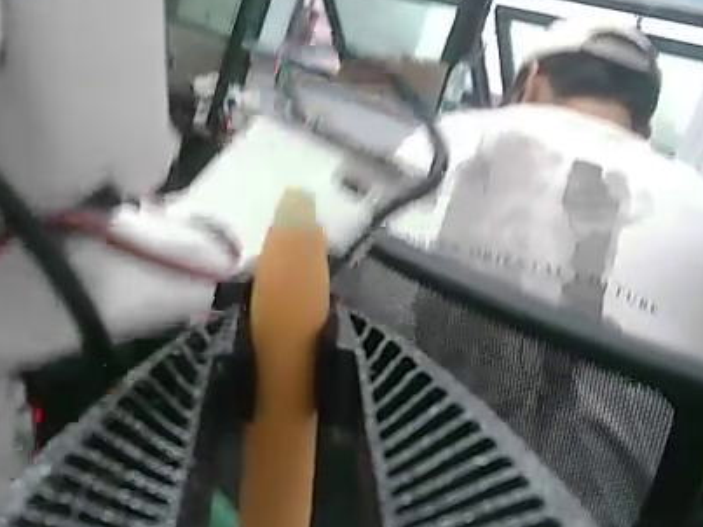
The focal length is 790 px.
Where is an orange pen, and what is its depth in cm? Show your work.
Position in the image: (279, 508)
Endpoints: (252, 416), (318, 419)
Size in pixels = √((318 − 252)² + (419 − 416)²) = 66 px
Physical size ≈ 1.1 cm
Depth = focal length × physical size ÷ size in pixels = 790 × 1.1 ÷ 66 = 13.2 cm
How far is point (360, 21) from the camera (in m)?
2.37
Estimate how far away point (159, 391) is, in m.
0.10
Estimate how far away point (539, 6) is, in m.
2.02
